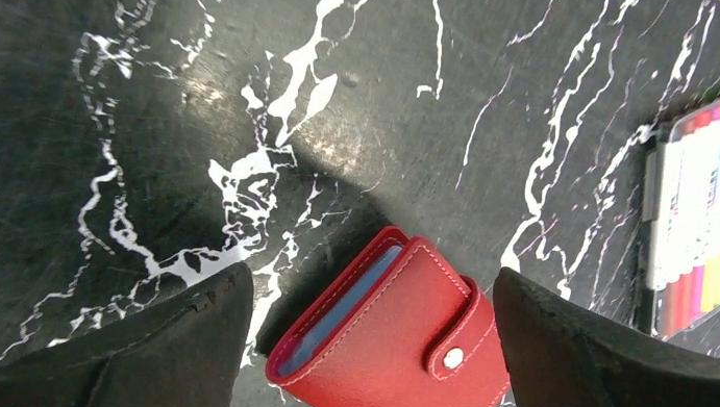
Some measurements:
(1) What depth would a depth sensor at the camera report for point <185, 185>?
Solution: Approximately 0.142 metres.
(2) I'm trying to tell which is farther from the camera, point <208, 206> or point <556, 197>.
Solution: Point <556, 197>.
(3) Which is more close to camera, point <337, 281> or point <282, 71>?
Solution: Point <282, 71>.
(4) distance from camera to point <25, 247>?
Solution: Approximately 0.129 metres.
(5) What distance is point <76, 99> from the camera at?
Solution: Approximately 0.124 metres.
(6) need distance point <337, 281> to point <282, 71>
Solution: Approximately 0.078 metres.
